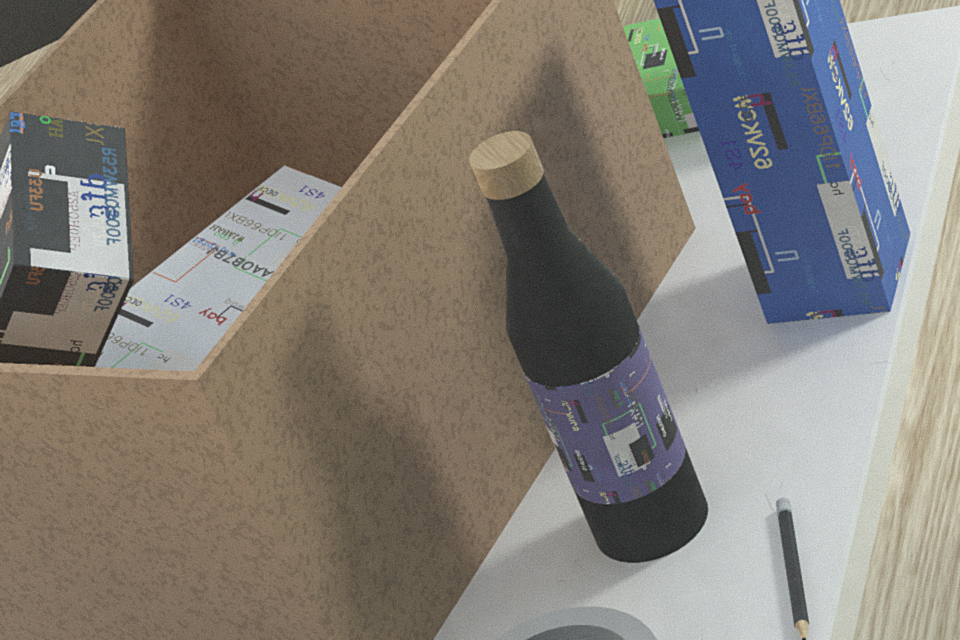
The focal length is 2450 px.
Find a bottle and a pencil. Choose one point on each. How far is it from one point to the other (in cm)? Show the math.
Bottle: at (588, 367), depth ≈ 115.1 cm
Pencil: at (792, 567), depth ≈ 116.7 cm
Difference across the image ≈ 13.7 cm
Depth difference = 116.7 - 115.1 = 1.6 cm
Straight-line distance = √(difference across the image² + depth difference²) = √(13.7² + 1.6²) = 13.8 cm
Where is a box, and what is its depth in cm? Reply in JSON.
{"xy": [62, 239], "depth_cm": 118.2}
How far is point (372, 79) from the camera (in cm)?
147.9
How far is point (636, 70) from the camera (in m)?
1.383
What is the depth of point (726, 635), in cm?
115.6
